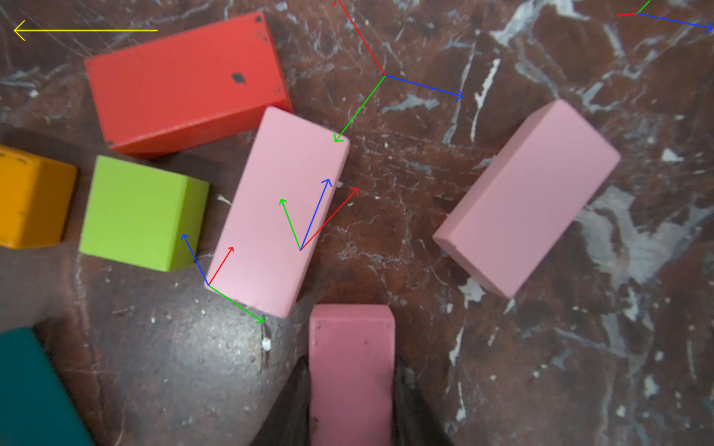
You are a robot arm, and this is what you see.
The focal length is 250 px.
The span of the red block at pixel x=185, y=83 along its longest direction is 0.060 metres.
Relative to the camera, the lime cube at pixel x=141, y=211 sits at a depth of 0.081 metres.
